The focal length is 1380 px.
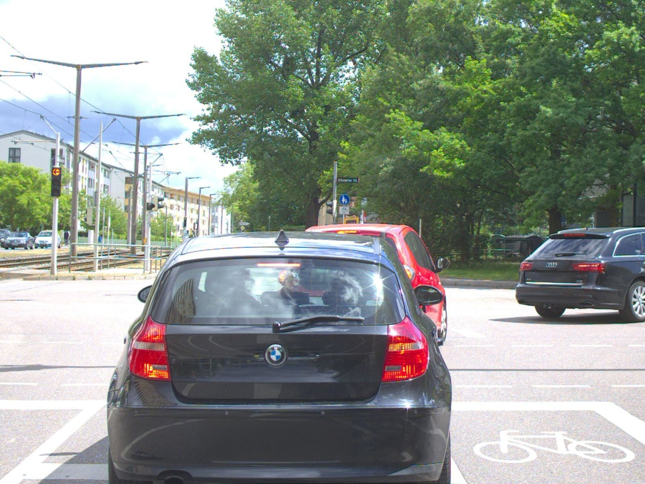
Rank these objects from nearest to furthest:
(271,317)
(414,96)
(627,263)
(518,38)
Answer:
(271,317), (627,263), (518,38), (414,96)

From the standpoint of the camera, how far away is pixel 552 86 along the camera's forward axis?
1928 inches

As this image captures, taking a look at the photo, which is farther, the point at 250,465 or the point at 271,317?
the point at 271,317

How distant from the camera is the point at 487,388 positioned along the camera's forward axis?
12395mm

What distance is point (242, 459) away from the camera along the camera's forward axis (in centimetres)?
621

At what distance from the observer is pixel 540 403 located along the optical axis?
11.4 meters

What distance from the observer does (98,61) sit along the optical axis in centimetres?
6786

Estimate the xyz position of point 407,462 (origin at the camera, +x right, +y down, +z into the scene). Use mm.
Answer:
(382, 986, 6212)

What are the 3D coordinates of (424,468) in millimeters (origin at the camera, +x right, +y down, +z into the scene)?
(458, 1013, 6215)

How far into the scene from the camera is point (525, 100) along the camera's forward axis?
165 feet

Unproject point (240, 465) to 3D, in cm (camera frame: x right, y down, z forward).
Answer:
(-37, 100, 625)

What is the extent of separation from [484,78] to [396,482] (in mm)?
45934

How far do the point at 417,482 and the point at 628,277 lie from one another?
583 inches

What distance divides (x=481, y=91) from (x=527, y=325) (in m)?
31.8

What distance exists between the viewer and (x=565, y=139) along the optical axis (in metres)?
46.8

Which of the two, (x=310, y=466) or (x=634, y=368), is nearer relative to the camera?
(x=310, y=466)

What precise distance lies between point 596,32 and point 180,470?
135 feet

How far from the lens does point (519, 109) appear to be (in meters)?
50.4

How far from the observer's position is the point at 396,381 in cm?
624

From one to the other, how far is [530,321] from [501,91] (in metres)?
30.5

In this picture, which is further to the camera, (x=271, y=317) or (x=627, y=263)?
(x=627, y=263)

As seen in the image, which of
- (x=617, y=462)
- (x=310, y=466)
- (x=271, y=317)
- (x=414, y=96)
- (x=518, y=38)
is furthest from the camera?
(x=414, y=96)

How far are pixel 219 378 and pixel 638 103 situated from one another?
4029 centimetres
